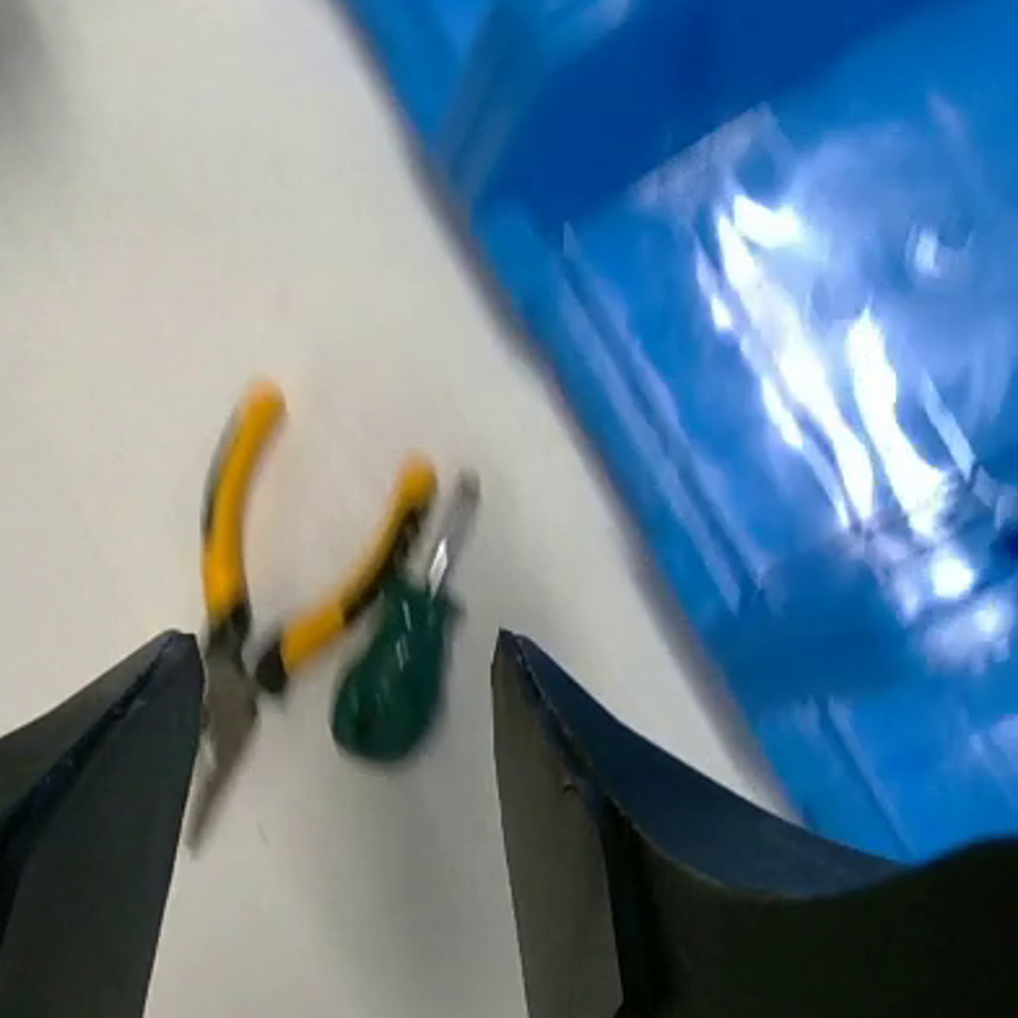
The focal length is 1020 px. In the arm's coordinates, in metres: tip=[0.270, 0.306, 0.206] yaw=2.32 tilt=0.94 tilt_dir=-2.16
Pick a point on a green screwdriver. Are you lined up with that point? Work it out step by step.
Green screwdriver: pixel (390, 694)
Spot straight below the gripper: (539, 603)
Gap right in the image ≈ -0.042 m
Gap up in the image ≈ -0.028 m
Image right, in the arm's axes = (cos(yaw), sin(yaw)) = (cos(2.32), sin(2.32)) = (-0.681, 0.732)
Image up, in the arm's axes = (-sin(yaw), cos(yaw)) = (-0.732, -0.681)
Move = gap right · image right + gap up · image up = -0.042 · (-0.681, 0.732) + (-0.028) · (-0.732, -0.681) = (0.049, -0.012) m
New position = tip + move = (0.270, 0.306) + (0.049, -0.012) = (0.319, 0.294) m
Length of the move = √(0.049² + (-0.012)²) = 0.050 m
Lined up (within 0.02 m)? 0.050 ≥ 0.02, so no
